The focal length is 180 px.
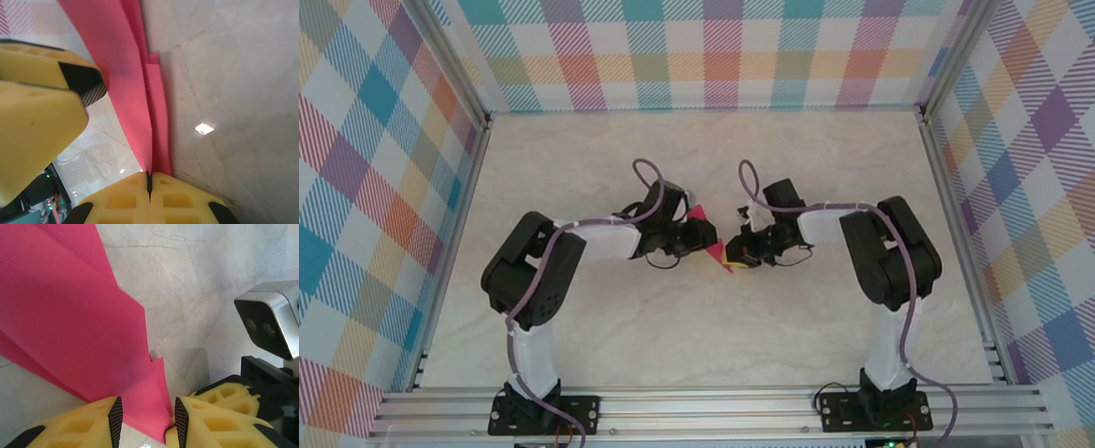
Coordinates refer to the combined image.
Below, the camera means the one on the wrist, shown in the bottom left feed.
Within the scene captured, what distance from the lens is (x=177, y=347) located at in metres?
0.134

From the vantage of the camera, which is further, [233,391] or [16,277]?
[233,391]

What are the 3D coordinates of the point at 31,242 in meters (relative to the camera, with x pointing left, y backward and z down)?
(0.044, -0.070, -0.036)

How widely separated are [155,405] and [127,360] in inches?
1.52

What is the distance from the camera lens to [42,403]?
3.10 inches

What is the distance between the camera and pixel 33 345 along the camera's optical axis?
0.073 m

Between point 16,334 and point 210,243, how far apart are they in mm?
149

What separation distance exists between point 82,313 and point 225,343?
146 mm

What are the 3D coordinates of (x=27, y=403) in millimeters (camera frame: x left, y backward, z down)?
(49, -75, 28)

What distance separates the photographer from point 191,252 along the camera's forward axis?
135 mm

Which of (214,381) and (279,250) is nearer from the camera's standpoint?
(214,381)

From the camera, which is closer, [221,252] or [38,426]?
[38,426]

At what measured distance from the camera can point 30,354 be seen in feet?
0.240

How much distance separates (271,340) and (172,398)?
3.05 inches

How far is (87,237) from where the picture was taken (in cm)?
8.4

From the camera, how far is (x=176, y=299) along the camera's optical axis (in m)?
0.128

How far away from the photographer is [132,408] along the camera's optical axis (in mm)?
108

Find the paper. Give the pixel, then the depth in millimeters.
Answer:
(70, 327), 82 millimeters
